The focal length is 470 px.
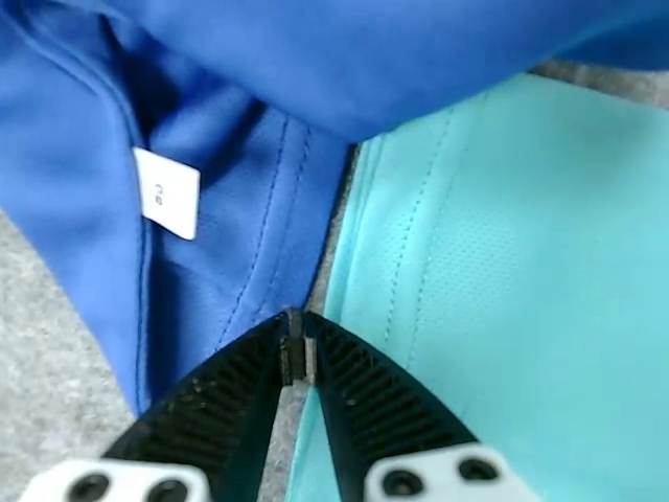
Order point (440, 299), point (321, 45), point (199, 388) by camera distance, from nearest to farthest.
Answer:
point (321, 45), point (199, 388), point (440, 299)

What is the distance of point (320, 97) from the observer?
7.9 cm

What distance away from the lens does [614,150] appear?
111 millimetres

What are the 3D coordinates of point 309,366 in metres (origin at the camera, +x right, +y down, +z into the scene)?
(-0.003, 0.029, 0.114)

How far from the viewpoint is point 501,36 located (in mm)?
67

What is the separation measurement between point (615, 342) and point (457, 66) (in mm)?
89

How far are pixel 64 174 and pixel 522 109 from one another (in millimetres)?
102

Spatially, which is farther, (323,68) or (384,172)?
(384,172)

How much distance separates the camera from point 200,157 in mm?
104

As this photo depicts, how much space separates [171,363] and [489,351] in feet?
0.263

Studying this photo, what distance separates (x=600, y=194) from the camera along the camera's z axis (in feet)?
0.371

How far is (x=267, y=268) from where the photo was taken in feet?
0.373

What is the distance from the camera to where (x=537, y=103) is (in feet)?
0.361

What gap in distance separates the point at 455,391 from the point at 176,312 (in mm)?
74

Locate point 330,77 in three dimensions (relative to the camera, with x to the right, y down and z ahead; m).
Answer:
(0.002, -0.027, 0.076)

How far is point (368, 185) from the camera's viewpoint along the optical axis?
0.375 ft

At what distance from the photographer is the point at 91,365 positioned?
124 millimetres

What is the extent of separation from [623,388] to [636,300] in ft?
0.079

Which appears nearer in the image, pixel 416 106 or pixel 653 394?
pixel 416 106

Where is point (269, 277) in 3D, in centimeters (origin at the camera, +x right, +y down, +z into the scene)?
(-1.3, 0.8, 11.5)

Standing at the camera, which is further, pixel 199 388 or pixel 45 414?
pixel 45 414

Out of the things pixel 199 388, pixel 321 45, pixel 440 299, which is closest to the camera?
pixel 321 45

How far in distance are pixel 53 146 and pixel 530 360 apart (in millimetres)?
123
